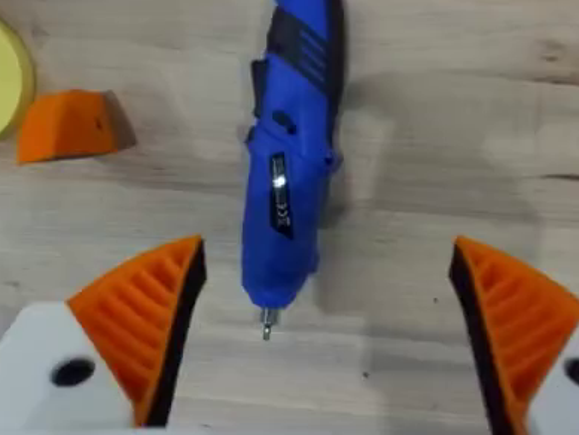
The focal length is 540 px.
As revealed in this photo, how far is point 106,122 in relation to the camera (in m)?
0.35

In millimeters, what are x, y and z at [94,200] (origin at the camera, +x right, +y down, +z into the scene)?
(-131, -11, 372)

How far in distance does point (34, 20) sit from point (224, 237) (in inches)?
7.23

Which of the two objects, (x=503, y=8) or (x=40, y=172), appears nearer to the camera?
(x=503, y=8)

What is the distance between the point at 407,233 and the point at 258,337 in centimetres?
12.6

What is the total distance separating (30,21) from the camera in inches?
14.00

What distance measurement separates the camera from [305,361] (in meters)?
0.38

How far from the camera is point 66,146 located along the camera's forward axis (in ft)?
0.96

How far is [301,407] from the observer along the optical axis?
0.39m

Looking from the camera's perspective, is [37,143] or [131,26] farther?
[131,26]

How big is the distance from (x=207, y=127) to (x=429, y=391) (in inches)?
9.40

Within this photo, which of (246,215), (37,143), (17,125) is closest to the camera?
(37,143)

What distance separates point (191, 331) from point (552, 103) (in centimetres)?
28.6

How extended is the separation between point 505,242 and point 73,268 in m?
0.29

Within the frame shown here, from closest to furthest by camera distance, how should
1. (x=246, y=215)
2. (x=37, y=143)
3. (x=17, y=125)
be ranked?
(x=37, y=143) < (x=246, y=215) < (x=17, y=125)

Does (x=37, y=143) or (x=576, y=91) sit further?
(x=576, y=91)

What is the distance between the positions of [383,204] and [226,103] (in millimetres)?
123

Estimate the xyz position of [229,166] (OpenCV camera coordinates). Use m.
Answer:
(-0.039, -0.034, 0.363)

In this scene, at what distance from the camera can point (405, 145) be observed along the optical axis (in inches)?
13.97

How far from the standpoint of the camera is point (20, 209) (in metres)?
0.38

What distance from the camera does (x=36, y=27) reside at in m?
0.36

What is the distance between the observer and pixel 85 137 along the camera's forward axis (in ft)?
1.05

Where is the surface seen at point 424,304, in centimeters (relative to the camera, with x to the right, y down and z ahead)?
(9.4, 6.0, 37.1)
